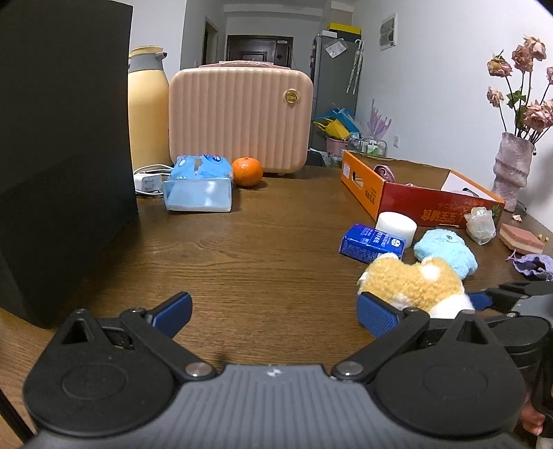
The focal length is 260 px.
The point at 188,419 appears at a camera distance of 0.04 metres.
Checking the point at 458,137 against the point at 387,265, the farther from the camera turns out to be the point at 458,137.
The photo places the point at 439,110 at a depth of 1.22 metres.
